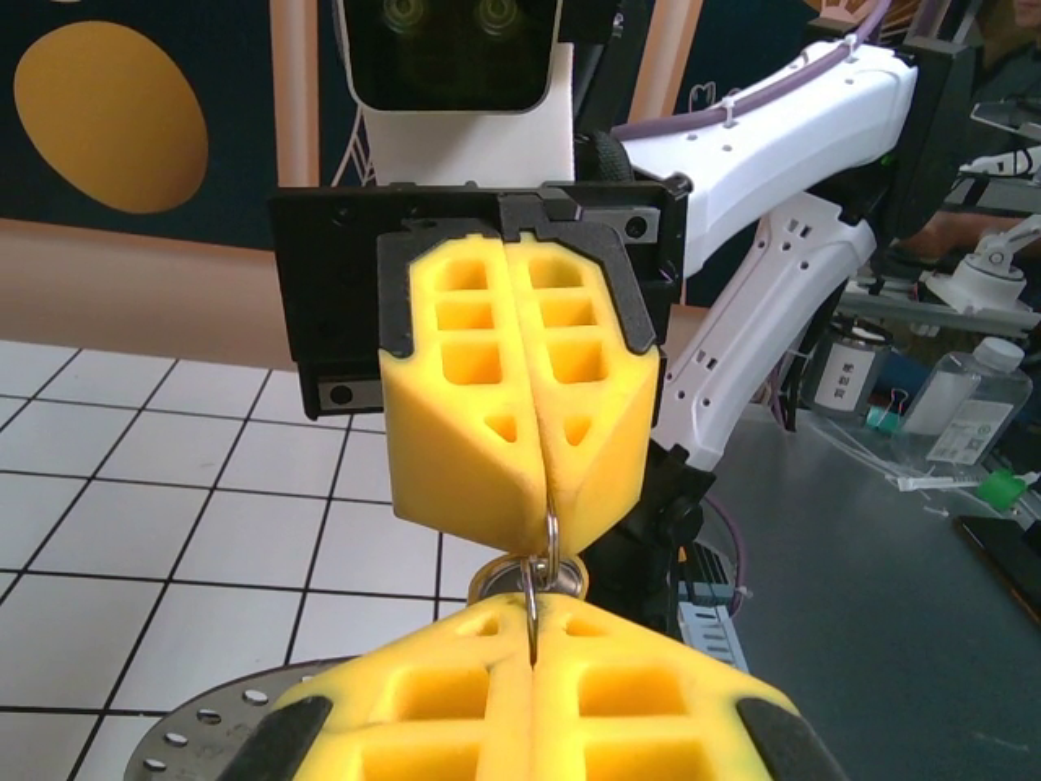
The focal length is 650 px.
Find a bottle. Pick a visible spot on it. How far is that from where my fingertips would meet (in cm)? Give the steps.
Where the fingertips would meet: at (527, 628), depth ~ 9.4 cm
Bottle: at (973, 394), depth ~ 69.7 cm
Ahead = object depth - fingertip depth = 69.7 - 9.4 = 60.3 cm
Right of the fingertips ~ 49.8 cm
Down from the fingertips ~ -3.4 cm
Total distance = sqrt(ahead**2 + right**2 + down**2) = sqrt(60.3**2 + 49.8**2 + (-3.4)**2) = 78.3 cm
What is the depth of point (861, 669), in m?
0.509
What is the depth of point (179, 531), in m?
0.514
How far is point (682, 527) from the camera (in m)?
0.457
